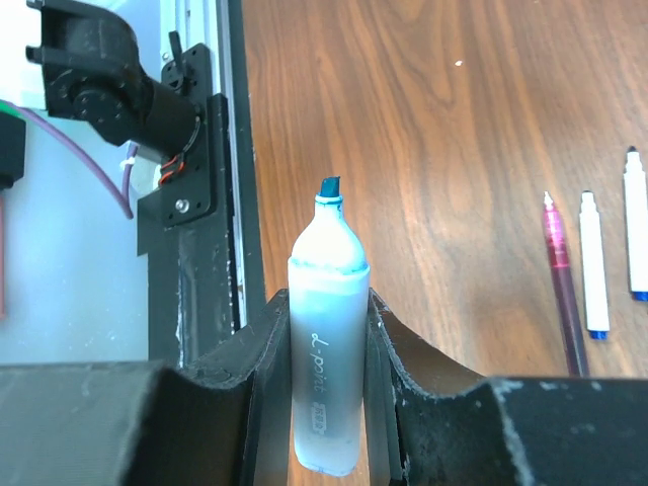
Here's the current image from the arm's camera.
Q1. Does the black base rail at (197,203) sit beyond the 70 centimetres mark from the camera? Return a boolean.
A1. False

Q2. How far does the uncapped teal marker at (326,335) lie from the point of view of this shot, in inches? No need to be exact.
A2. About 4 inches

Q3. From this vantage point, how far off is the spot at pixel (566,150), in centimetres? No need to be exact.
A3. About 24 centimetres

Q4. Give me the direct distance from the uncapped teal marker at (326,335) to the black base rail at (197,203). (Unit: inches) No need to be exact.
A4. About 12 inches

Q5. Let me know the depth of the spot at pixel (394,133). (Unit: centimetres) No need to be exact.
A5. About 31 centimetres

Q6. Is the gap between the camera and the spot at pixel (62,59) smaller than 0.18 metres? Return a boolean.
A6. False

